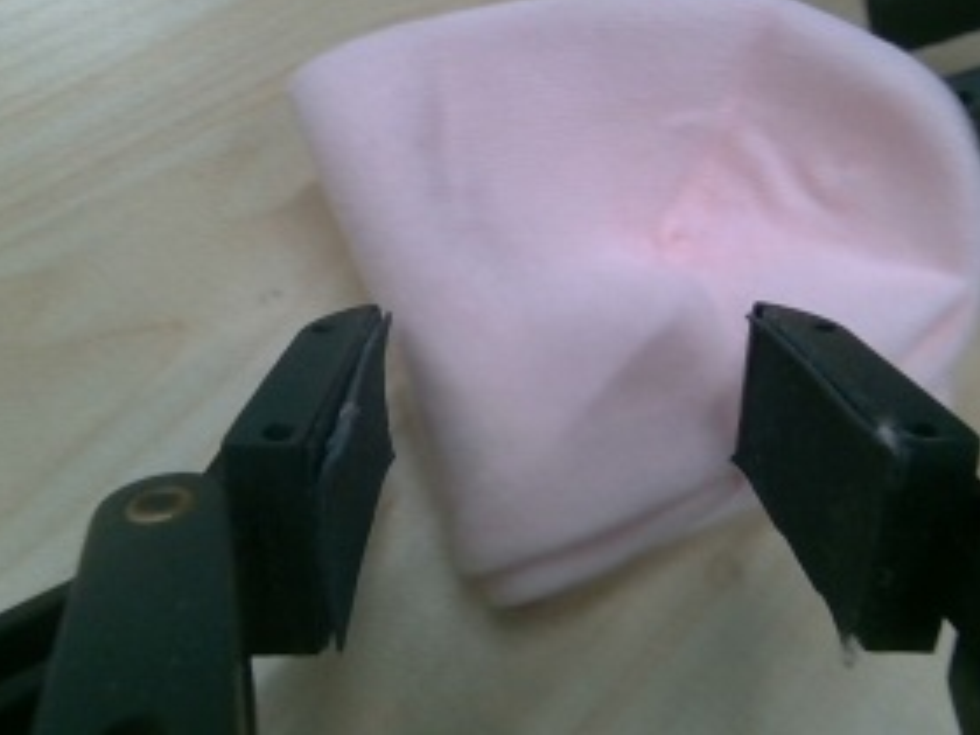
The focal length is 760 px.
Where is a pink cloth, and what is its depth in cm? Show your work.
Pixel: (624, 162)
Edges: (400, 335), (971, 134)
Span in the image = sqrt((971 - 400)**2 + (335 - 134)**2) = 605 px
Physical span ~ 8.0 cm
Distance from the camera = focal length * physical span / span in the image = 760 * 8.0 / 605 = 10.0 cm
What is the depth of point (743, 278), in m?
0.105
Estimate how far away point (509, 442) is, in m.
0.088
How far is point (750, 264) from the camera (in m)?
0.106
